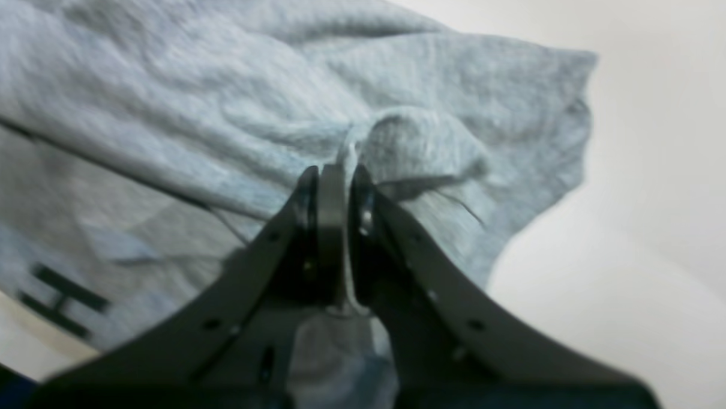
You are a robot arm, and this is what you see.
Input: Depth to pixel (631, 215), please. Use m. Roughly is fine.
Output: Roughly 0.20 m from the viewpoint.
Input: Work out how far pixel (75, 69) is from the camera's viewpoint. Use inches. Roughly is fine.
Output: The depth is 6 in.
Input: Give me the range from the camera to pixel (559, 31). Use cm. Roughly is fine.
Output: I'd say 18 cm.
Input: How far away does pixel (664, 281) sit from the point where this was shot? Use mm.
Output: Its depth is about 205 mm.
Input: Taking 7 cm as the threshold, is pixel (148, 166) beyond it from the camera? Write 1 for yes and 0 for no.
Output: 1
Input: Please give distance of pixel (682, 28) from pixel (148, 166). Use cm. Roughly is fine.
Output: The distance is about 30 cm.
